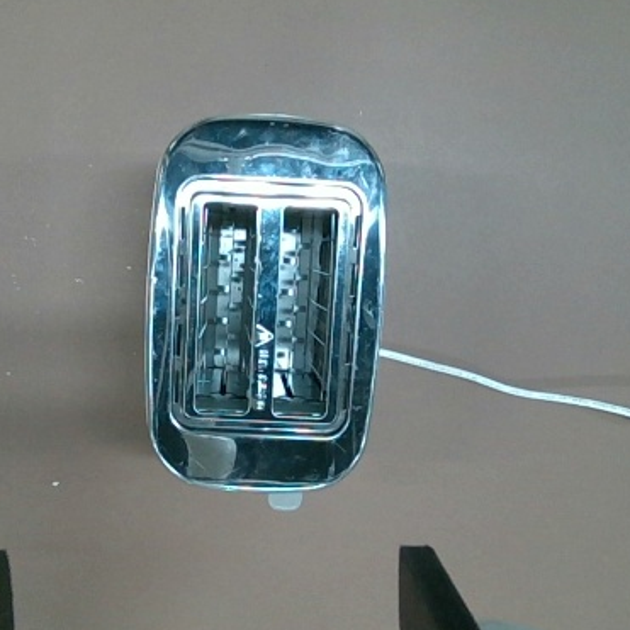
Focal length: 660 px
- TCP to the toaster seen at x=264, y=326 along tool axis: 26.9 cm.
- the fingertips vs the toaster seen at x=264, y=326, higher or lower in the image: Lower.
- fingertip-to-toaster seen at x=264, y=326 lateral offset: Right 2.3 cm.
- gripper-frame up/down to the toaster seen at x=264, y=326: Up 2.5 cm.
